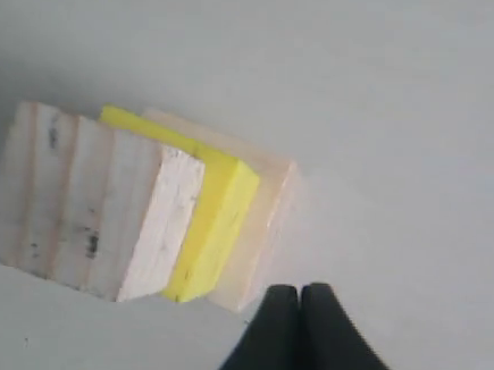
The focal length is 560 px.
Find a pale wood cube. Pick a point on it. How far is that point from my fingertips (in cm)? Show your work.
Where the fingertips would meet: at (299, 328), depth ≈ 12.0 cm
Pale wood cube: at (91, 203), depth ≈ 16.8 cm
Forward = object depth - fingertip depth = 16.8 - 12.0 = 4.8 cm
Right of the fingertips ≈ -6.2 cm
Down from the fingertips ≈ -2.4 cm
Straight-line distance = √(forward² + right² + down²) = √(4.8² + (-6.2)² + (-2.4)²) = 8.2 cm
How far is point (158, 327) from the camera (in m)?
0.359
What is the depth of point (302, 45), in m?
0.370
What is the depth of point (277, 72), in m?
0.368
